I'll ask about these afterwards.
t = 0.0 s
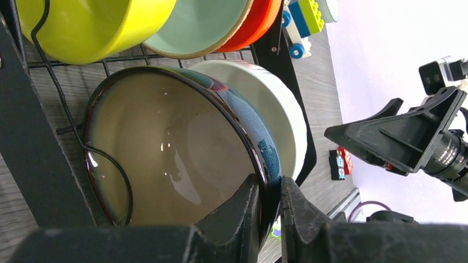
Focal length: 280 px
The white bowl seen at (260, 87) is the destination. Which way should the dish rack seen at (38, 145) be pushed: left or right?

right

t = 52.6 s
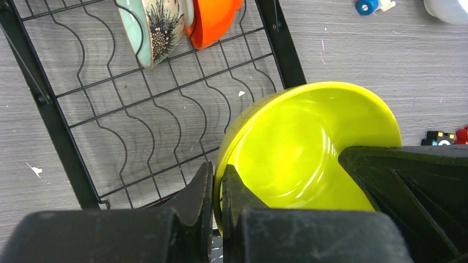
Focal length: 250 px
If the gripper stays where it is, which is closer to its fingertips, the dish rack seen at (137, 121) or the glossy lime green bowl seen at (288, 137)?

glossy lime green bowl

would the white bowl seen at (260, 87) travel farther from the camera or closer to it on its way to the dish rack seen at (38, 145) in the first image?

closer

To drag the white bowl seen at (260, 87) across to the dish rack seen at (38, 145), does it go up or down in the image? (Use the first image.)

down

